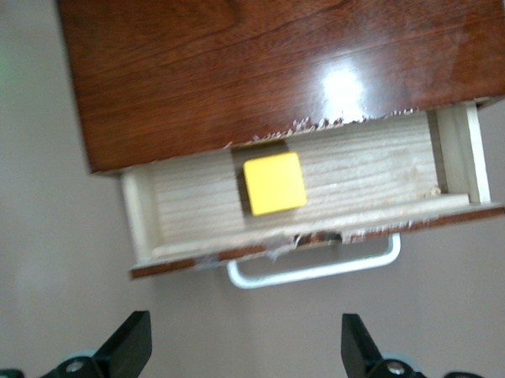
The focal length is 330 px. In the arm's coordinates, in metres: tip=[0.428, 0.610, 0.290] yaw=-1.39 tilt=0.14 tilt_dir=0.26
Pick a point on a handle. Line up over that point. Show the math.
Handle: at (244, 281)
Where the gripper would land: (263, 249)
Gap right in the picture ~ -0.015 m
Gap up in the picture ~ -0.012 m
Picture right, in the arm's axes = (cos(yaw), sin(yaw)) = (cos(-1.39), sin(-1.39)) = (0.180, -0.984)
Picture up, in the arm's axes = (-sin(yaw), cos(yaw)) = (0.984, 0.180)
Move = gap right * picture right + gap up * picture up = -0.015 * (0.180, -0.984) + (-0.012) * (0.984, 0.180) = (-0.015, 0.013) m
Goal = tip + move = (0.428, 0.610) + (-0.015, 0.013) = (0.413, 0.623) m
Length of the move = sqrt((-0.015)**2 + 0.013**2) = 0.01985 m
Already lined up (within 0.02 m)? 0.01985 < 0.02, so yes
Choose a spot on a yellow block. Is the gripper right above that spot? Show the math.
Yellow block: at (273, 176)
Where the gripper would land: (263, 249)
Gap right in the picture ~ 0.013 m
Gap up in the picture ~ 0.085 m
Picture right, in the arm's axes = (cos(yaw), sin(yaw)) = (cos(-1.39), sin(-1.39)) = (0.180, -0.984)
Picture up, in the arm's axes = (-sin(yaw), cos(yaw)) = (0.984, 0.180)
Move = gap right * picture right + gap up * picture up = 0.013 * (0.180, -0.984) + 0.085 * (0.984, 0.180) = (0.086, 0.003) m
Goal = tip + move = (0.428, 0.610) + (0.086, 0.003) = (0.514, 0.613) m
Length of the move = sqrt(0.086**2 + 0.003**2) = 0.086 m
Lined up (within 0.02 m)? 0.086 >= 0.02, so no
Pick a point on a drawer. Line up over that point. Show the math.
Drawer: at (407, 171)
Where the gripper would land: (263, 249)
Gap right in the picture ~ 0.153 m
Gap up in the picture ~ 0.094 m
Picture right, in the arm's axes = (cos(yaw), sin(yaw)) = (cos(-1.39), sin(-1.39)) = (0.180, -0.984)
Picture up, in the arm's axes = (-sin(yaw), cos(yaw)) = (0.984, 0.180)
Move = gap right * picture right + gap up * picture up = 0.153 * (0.180, -0.984) + 0.094 * (0.984, 0.180) = (0.120, -0.134) m
Goal = tip + move = (0.428, 0.610) + (0.120, -0.134) = (0.548, 0.476) m
Length of the move = sqrt(0.120**2 + (-0.134)**2) = 0.180 m
Already lined up (within 0.02 m)? 0.180 >= 0.02, so no
